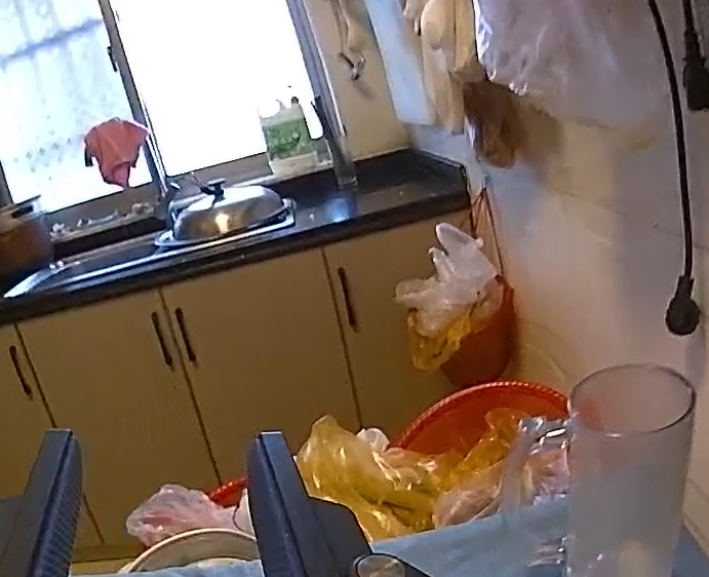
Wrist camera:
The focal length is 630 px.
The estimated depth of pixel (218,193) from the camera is 1.52 metres.
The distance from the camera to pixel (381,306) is 1.37 metres.
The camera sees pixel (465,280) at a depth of 1.11 metres.
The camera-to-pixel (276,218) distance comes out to 1.45 metres.
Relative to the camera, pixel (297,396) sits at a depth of 1.42 metres.
